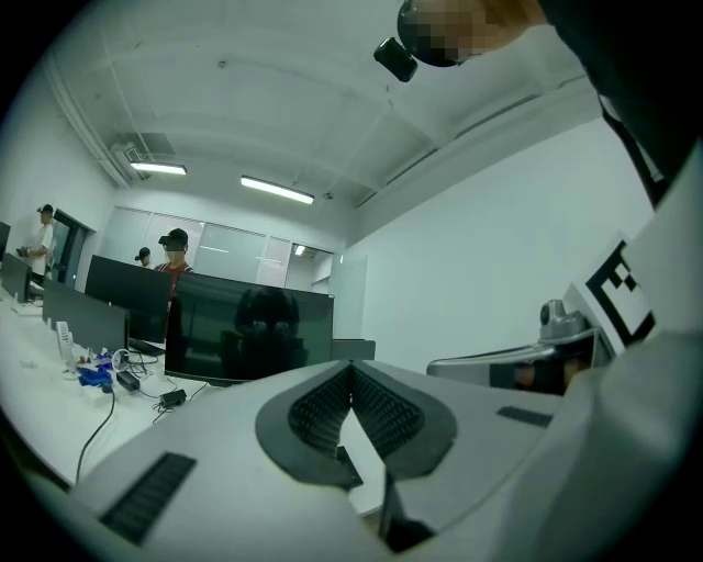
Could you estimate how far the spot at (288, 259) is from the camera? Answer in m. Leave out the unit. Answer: 3.0
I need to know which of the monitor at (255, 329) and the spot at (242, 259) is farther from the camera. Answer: spot at (242, 259)
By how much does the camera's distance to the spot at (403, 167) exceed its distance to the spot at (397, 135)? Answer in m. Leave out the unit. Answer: 0.5
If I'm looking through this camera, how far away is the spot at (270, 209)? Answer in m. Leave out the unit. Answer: 2.9
